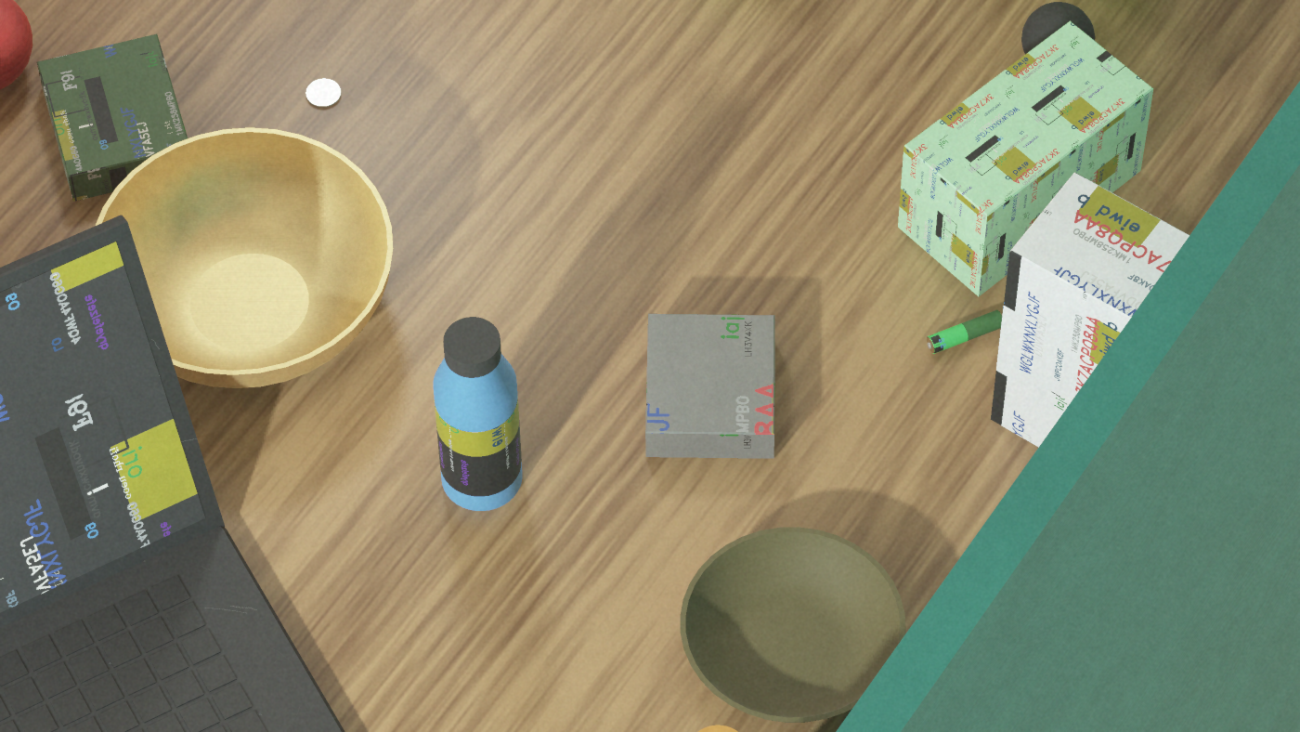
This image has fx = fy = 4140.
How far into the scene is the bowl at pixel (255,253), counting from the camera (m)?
About 2.36 m.
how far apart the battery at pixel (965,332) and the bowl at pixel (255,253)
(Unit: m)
About 0.41 m.
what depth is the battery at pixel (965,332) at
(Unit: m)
About 2.32 m.
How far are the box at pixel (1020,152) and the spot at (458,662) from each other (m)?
About 0.42 m.
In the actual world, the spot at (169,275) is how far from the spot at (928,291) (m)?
About 0.43 m.
